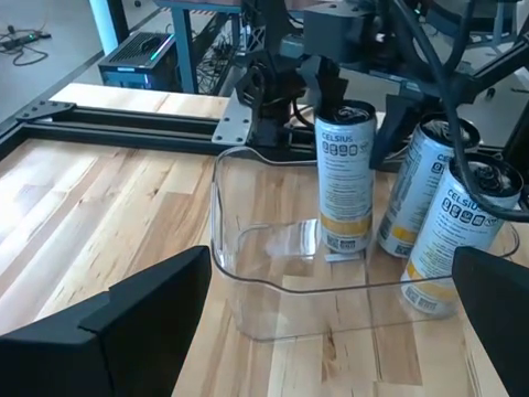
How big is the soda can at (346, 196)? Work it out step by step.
Physical size ~ 15.6 cm
Endpoints: (346, 100), (346, 253)
Size in pixels = 253 - 100 = 153 px
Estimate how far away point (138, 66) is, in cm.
146.0
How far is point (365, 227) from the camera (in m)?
0.370
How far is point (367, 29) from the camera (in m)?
0.253
